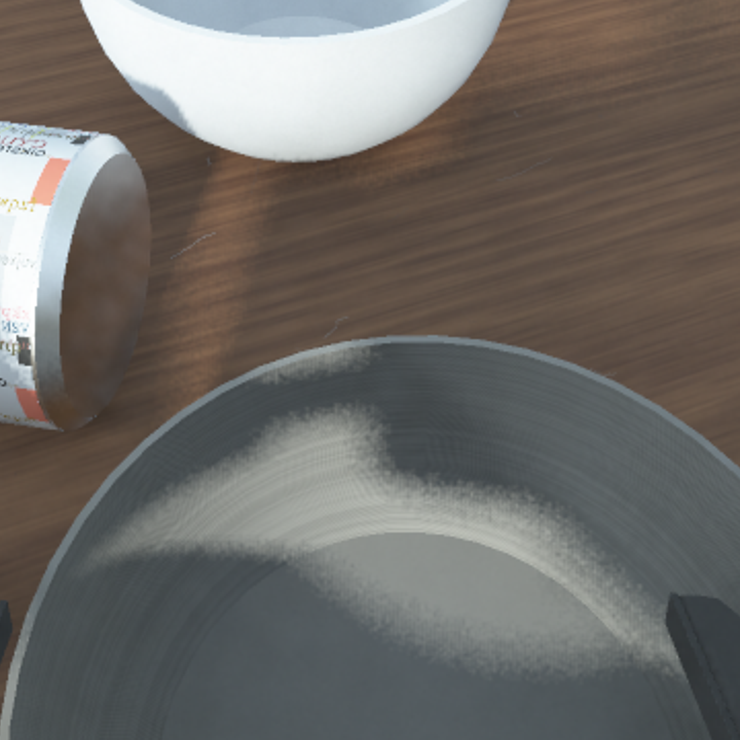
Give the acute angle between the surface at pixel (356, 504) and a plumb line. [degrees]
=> 31 deg.
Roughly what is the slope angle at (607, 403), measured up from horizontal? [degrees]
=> 89 deg.
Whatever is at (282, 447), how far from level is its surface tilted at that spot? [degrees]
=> 78 deg.
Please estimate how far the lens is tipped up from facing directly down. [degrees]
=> 34 deg.
